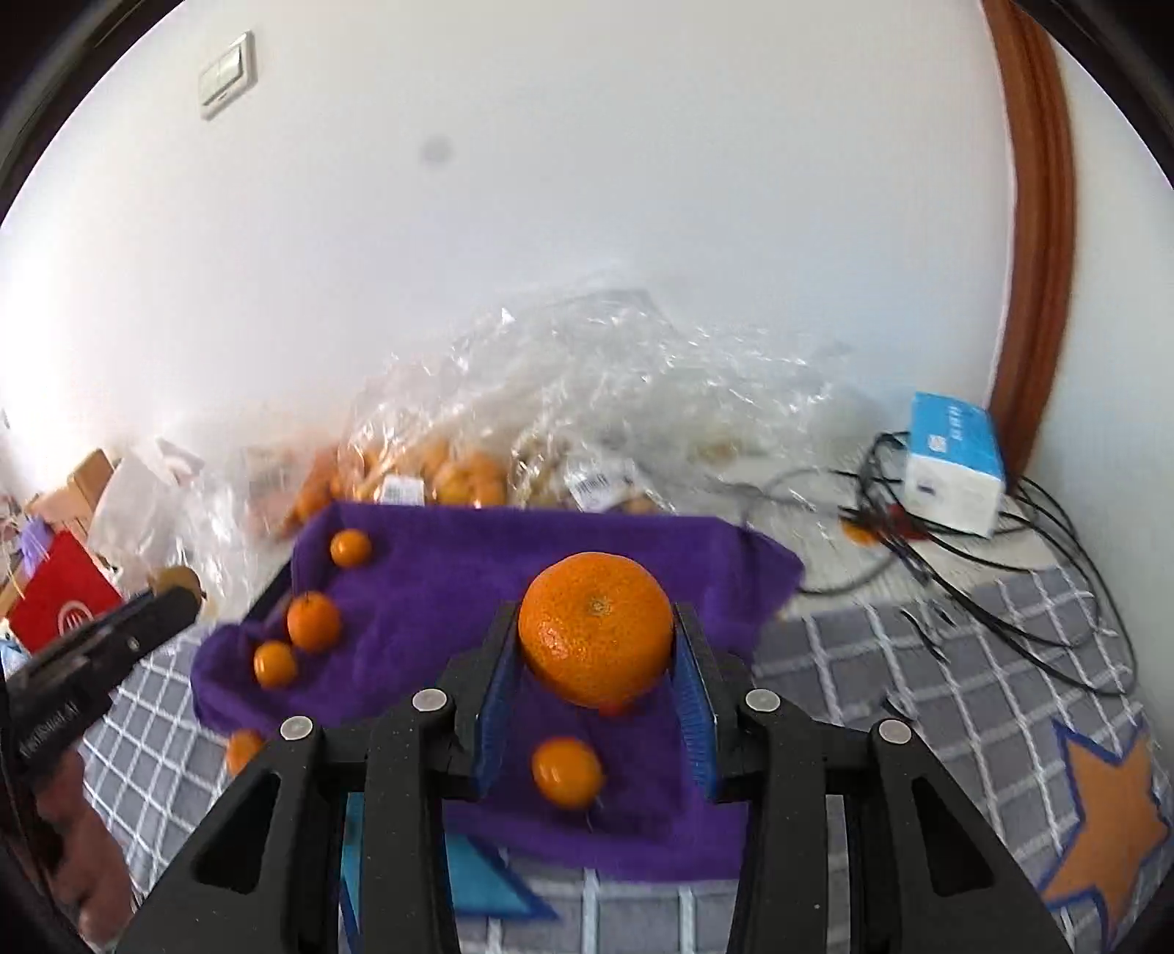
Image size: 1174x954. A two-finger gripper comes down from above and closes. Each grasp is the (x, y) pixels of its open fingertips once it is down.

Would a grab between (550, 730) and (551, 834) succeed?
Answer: No

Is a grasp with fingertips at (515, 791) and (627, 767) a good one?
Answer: Yes

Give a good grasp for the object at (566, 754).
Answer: [[522, 801], [619, 755]]

